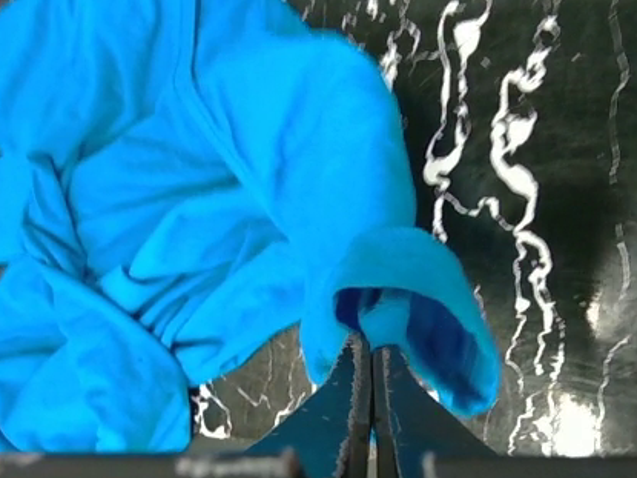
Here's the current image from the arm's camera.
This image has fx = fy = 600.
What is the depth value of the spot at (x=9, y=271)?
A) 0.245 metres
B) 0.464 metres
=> B
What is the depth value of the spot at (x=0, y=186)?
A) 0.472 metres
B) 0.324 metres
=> A
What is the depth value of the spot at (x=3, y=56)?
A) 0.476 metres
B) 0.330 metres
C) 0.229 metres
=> A
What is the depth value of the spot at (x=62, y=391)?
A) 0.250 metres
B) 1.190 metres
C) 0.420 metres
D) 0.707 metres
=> C
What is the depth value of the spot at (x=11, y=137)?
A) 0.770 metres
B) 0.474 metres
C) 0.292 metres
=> B
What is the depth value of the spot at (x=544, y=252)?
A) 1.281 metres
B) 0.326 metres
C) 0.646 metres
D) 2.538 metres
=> B
